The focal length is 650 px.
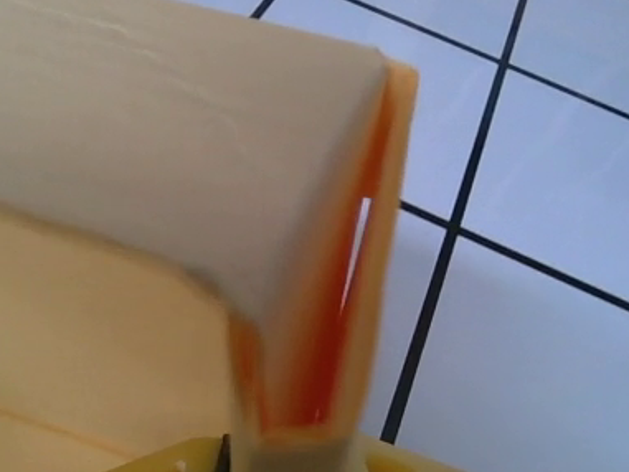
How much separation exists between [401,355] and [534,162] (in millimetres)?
104

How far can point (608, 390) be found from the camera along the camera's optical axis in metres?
0.196

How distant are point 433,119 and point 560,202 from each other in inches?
2.13

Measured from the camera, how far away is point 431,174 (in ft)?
0.759

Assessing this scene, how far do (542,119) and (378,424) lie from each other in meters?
0.152

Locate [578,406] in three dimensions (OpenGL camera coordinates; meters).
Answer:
(0.074, -0.048, -0.190)

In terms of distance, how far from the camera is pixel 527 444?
0.179m

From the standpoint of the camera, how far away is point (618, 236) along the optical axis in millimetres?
235

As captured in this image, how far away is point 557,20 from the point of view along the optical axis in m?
0.312

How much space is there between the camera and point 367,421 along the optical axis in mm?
171

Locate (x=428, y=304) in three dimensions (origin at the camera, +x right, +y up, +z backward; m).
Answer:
(0.034, -0.020, -0.198)

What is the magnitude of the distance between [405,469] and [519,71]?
23.7cm

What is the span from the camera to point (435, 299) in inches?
7.85

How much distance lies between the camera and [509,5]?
311 mm

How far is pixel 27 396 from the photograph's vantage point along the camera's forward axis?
138 millimetres

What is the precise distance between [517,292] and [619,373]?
37 millimetres

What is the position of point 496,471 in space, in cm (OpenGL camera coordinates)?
(4.6, -6.1, -17.2)

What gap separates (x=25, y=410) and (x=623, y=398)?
0.163 metres
